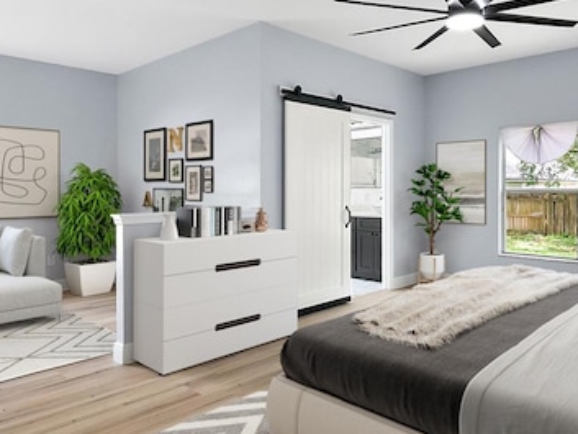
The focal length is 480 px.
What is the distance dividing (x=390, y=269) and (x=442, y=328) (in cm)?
378

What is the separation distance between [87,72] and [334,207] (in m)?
3.69

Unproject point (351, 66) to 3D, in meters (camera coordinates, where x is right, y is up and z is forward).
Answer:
(0.69, 1.64, 5.14)

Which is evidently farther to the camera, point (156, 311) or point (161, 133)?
point (161, 133)

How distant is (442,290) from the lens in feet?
8.73

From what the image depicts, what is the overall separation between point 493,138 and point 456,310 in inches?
146

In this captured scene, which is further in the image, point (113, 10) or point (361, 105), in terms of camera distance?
point (361, 105)

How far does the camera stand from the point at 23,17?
452 cm

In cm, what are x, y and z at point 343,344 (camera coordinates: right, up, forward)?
(25, -55, 211)

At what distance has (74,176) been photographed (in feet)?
20.8

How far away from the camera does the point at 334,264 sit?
16.7 feet

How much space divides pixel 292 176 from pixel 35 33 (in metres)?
2.83

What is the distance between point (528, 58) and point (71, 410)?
5.17 meters

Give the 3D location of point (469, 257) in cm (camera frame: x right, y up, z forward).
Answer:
(220, -50, 566)

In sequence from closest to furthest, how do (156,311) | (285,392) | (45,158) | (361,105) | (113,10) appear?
1. (285,392)
2. (156,311)
3. (113,10)
4. (361,105)
5. (45,158)

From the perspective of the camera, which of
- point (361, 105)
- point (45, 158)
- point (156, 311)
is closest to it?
point (156, 311)

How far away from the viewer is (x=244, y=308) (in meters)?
3.83

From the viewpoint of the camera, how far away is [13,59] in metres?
5.89

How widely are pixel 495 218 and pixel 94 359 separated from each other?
13.9 feet

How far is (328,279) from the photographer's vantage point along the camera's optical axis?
5037mm

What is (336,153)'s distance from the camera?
5017 millimetres

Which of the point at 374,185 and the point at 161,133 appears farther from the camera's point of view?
the point at 374,185

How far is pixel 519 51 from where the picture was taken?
478 centimetres
